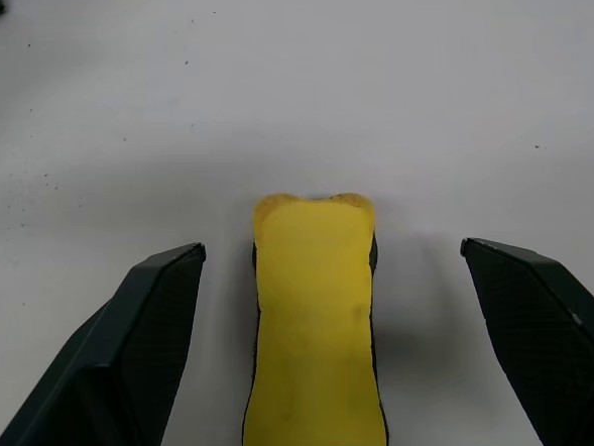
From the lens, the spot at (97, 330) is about 6.2 cm away.
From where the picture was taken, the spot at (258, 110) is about 14.7 cm away.
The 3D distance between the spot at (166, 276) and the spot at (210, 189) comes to 6.2 cm.
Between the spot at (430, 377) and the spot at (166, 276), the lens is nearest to the spot at (166, 276).
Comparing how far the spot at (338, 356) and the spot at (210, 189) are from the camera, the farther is the spot at (210, 189).
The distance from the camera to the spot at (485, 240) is 9.7 cm.
